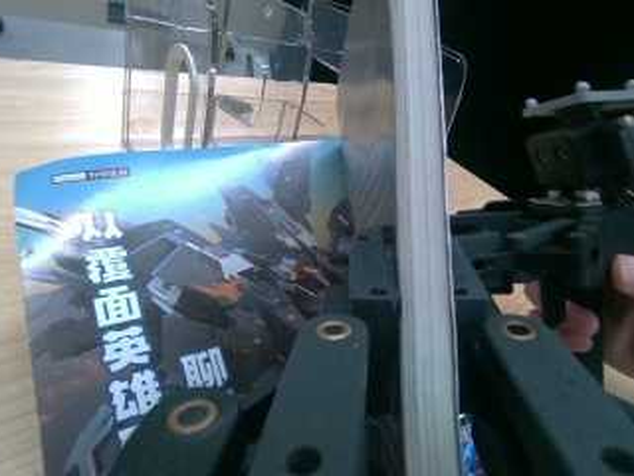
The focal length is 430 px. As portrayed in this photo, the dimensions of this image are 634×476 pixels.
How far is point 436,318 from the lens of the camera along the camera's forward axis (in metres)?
0.07

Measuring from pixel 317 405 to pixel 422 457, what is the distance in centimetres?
2.5

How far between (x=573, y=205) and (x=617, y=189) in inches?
0.96

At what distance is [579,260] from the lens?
16.6 cm

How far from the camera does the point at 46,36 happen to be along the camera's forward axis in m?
1.86

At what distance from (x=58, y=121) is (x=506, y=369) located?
403 millimetres

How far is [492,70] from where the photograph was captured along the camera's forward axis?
0.81 meters

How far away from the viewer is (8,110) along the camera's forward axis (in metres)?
0.36

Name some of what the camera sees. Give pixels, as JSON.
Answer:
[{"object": "blue illustrated page", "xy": [183, 288]}]

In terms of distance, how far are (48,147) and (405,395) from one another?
13.83 inches

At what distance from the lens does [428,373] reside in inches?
2.70

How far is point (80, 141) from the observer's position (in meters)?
0.35

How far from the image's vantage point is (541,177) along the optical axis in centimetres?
23.1

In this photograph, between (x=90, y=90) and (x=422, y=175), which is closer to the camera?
(x=422, y=175)

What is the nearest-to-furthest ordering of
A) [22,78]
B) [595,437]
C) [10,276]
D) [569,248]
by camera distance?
[595,437] < [569,248] < [10,276] < [22,78]

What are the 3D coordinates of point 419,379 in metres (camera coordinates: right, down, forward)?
(0.017, 0.023, 0.069)

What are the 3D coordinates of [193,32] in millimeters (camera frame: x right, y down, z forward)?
(-70, -116, 249)

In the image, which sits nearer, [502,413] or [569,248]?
[502,413]
